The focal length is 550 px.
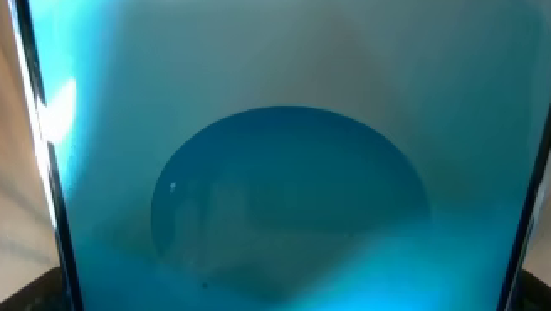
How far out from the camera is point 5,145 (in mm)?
230

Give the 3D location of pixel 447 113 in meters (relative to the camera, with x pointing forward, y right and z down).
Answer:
(0.072, 0.023, -0.006)

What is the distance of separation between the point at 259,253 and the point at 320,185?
15 mm

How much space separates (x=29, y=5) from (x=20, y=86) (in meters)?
0.15

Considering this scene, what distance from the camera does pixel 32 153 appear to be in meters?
0.24

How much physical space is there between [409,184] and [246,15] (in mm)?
33

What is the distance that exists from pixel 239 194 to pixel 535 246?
0.38 metres

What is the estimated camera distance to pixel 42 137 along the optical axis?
0.249 ft

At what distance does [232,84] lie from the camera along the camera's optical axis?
0.07 m

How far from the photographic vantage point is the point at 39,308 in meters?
0.09

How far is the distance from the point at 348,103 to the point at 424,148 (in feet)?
0.04

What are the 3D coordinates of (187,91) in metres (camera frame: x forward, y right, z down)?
(0.072, -0.012, -0.008)

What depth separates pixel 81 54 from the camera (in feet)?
0.23

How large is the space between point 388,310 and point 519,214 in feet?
0.08

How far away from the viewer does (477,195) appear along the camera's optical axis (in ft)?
0.26

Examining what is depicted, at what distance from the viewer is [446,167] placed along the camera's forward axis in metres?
0.08

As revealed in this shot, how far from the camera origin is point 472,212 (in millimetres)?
79

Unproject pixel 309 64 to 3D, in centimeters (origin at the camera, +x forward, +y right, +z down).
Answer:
(6.9, 0.4, -1.2)
